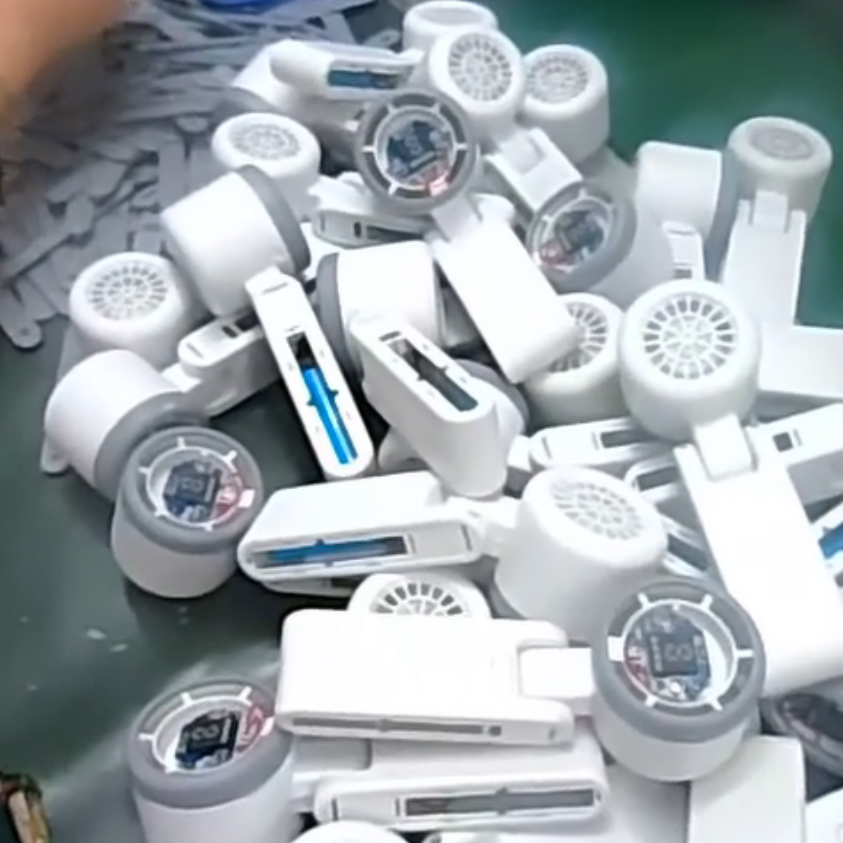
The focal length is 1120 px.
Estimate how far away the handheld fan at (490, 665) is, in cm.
40.1
